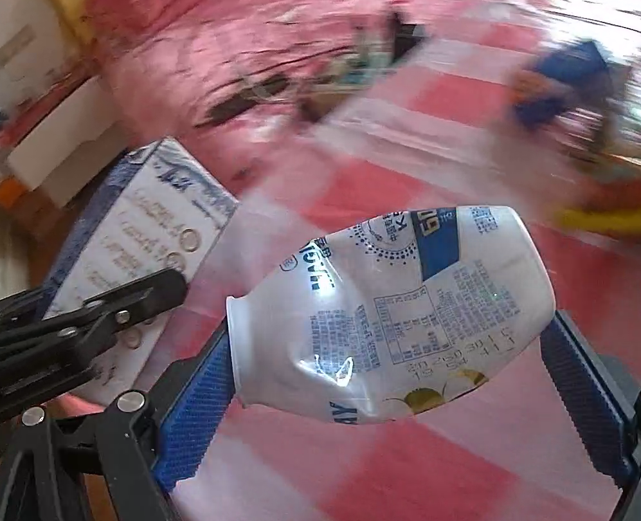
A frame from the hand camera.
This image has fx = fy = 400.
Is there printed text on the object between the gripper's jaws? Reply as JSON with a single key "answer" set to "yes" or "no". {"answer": "yes"}
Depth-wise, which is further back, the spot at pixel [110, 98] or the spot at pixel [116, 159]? the spot at pixel [116, 159]
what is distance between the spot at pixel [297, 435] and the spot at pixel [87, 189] 1840 mm
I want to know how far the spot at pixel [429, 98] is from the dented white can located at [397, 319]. 212 mm
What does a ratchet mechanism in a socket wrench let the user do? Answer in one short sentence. It lets the user keep turning a fastener one way by swinging the handle back and forth without lifting the wrench off.
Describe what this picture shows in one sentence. A gripper with blue-padded jaws holds a crumpled white container with blue printing above a red and white checked cloth, with a printed box and blurry clutter around it.
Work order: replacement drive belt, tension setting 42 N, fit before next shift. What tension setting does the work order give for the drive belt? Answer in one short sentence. The tension setting is 42 N.
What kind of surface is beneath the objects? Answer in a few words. A red and white checked cloth
